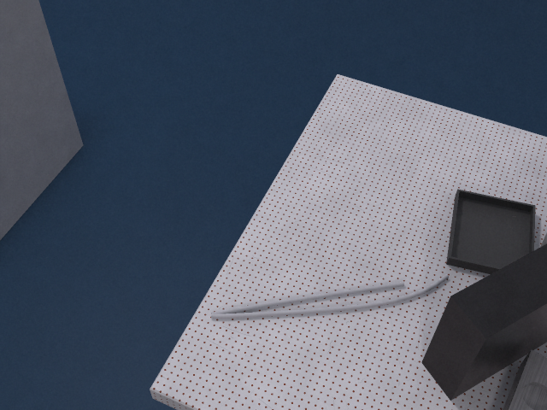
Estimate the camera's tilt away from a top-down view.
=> 38 degrees
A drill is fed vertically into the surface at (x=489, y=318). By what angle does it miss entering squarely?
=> 0 degrees
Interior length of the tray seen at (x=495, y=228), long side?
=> 0.112 m
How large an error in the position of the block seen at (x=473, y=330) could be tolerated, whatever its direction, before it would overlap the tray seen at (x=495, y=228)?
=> 0.034 m
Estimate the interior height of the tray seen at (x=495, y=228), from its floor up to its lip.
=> 0.012 m
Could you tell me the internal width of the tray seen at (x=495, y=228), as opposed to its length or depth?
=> 0.098 m
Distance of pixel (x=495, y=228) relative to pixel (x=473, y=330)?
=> 0.283 m
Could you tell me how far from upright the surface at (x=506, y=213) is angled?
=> 90 degrees
